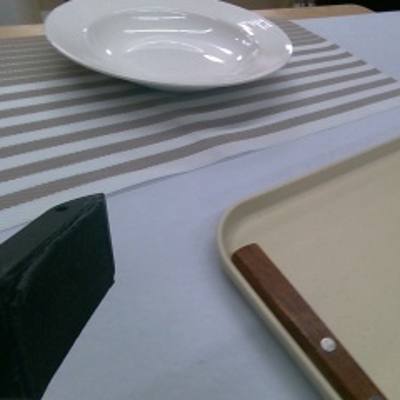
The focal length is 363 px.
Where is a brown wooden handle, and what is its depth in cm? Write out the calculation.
Pixel: (299, 320)
Edge pixels: (294, 340), (319, 318)
Size in pixels = sqrt((319 - 294)^2 + (340 - 318)^2) = 33 px
True size: about 1.5 cm
Depth = focal length * true size / size in pixels = 363 * 1.5 / 33 = 16.5 cm
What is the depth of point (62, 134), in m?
0.246
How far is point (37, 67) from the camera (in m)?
0.305
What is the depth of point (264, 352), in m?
0.160
